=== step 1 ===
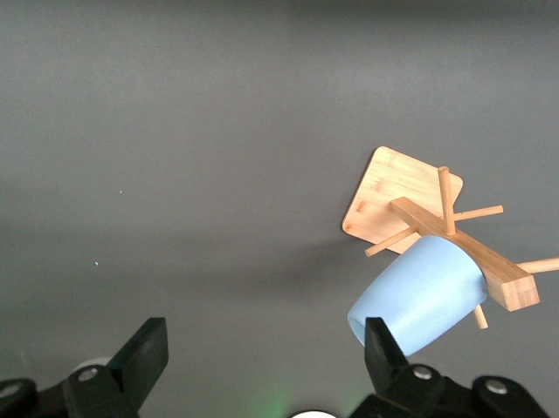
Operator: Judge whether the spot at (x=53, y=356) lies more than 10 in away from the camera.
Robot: Yes.
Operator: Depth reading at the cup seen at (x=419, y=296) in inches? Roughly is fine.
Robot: Approximately 11 in.
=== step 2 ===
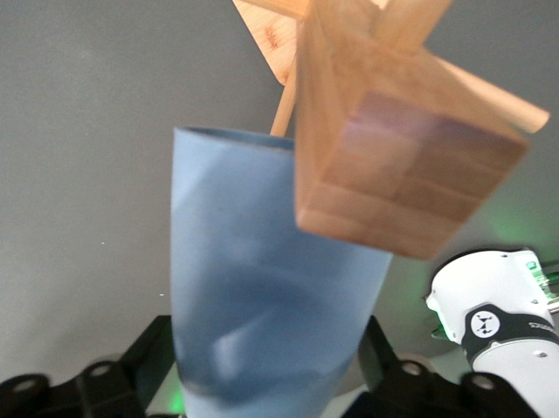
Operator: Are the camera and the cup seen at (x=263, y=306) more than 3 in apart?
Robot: Yes.
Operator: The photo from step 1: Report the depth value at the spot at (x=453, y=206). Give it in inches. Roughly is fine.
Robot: The depth is 23 in.
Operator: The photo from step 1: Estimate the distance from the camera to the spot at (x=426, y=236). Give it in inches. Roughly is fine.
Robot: Somewhere near 13 in.
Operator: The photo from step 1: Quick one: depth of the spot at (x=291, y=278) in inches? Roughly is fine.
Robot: Somewhere near 25 in.
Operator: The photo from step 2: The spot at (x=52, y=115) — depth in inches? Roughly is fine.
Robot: The spot at (x=52, y=115) sits about 16 in away.
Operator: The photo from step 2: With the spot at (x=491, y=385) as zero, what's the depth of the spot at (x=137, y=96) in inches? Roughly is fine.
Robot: 12 in farther.
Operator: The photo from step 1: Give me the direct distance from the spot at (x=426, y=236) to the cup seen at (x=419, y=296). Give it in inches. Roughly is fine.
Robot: Around 3 in.
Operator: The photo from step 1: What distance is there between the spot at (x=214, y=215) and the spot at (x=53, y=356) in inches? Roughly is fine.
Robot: I'd say 18 in.
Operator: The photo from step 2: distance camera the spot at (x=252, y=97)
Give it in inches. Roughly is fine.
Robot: Looks like 15 in.
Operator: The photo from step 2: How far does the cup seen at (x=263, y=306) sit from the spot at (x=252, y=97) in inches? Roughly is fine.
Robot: It comes to 13 in.
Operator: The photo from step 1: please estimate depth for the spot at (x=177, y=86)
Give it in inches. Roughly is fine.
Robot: The depth is 22 in.
